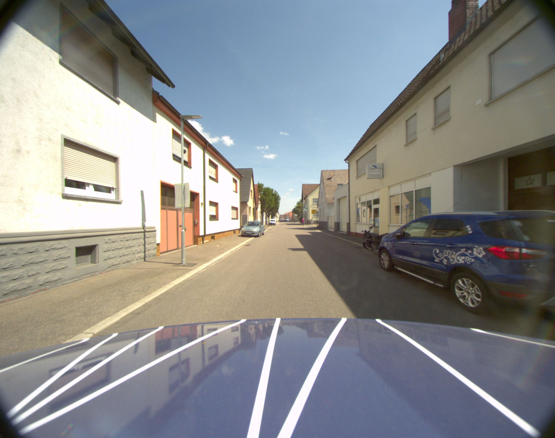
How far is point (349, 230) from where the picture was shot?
18.0 m

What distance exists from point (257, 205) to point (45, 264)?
3601 centimetres

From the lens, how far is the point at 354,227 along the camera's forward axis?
54.9 feet

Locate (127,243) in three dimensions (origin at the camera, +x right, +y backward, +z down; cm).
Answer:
(-488, -631, 71)

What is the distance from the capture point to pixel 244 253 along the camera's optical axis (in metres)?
9.88

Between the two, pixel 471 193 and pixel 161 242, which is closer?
pixel 471 193

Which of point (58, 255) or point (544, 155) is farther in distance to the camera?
point (544, 155)

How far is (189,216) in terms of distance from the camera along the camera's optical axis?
11128mm

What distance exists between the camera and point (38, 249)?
406cm

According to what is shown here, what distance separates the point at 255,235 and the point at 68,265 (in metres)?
13.0

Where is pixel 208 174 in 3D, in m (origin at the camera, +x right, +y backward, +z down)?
(-4.76, -13.23, -3.15)

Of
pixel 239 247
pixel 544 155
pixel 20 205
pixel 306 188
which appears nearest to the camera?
pixel 20 205

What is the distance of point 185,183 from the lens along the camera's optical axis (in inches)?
393

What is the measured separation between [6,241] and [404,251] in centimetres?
825

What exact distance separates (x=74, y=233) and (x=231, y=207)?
13858mm

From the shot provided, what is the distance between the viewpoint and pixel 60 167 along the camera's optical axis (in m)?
4.61

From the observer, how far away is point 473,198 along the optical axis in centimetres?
690

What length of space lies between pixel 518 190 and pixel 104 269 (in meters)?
13.3

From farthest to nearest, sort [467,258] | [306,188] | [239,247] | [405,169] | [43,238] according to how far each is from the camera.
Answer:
[306,188] → [239,247] → [405,169] → [43,238] → [467,258]

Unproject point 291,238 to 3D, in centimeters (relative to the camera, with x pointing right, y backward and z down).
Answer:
(112, -1643, 144)

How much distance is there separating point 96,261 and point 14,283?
160 cm

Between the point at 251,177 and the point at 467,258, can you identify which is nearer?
the point at 467,258

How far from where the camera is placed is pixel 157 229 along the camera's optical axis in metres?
7.89
